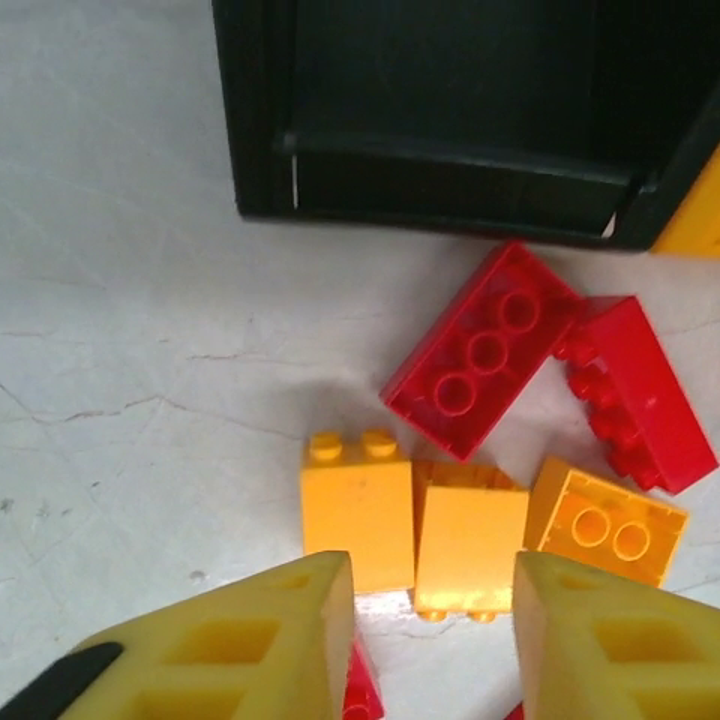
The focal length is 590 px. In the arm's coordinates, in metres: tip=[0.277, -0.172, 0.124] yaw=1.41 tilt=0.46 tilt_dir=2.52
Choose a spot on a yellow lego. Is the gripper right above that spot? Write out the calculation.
Yellow lego: at (356, 486)
Spot straight below the gripper: (374, 475)
Offset right in the image ≈ -0.005 m
Offset up in the image ≈ -0.003 m
Image right, in the arm's axes = (cos(yaw), sin(yaw)) = (cos(1.41), sin(1.41)) = (0.160, 0.987)
Image up, in the arm's axes = (-sin(yaw), cos(yaw)) = (-0.987, 0.160)
Move = offset right · image right + offset up · image up = -0.005 · (0.160, 0.987) + (-0.003) · (-0.987, 0.160) = (0.002, -0.005) m
Target = tip + move = (0.277, -0.172) + (0.002, -0.005) = (0.279, -0.177) m
Length of the move = √(0.002² + (-0.005)²) = 0.005 m
Lined up (within 0.02 m)? 0.005 < 0.02, so yes
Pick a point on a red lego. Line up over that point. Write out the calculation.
Red lego: at (509, 315)
Spot straight below the gripper: (374, 475)
Offset right in the image ≈ 0.044 m
Offset up in the image ≈ 0.046 m
Image right, in the arm's axes = (cos(yaw), sin(yaw)) = (cos(1.41), sin(1.41)) = (0.160, 0.987)
Image up, in the arm's axes = (-sin(yaw), cos(yaw)) = (-0.987, 0.160)
Move = offset right · image right + offset up · image up = 0.044 · (0.160, 0.987) + 0.046 · (-0.987, 0.160) = (-0.038, 0.051) m
Target = tip + move = (0.277, -0.172) + (-0.038, 0.051) = (0.239, -0.121) m
Length of the move = √((-0.038)² + 0.051²) = 0.064 m
Already lined up (within 0.02 m)? 0.064 ≥ 0.02, so no
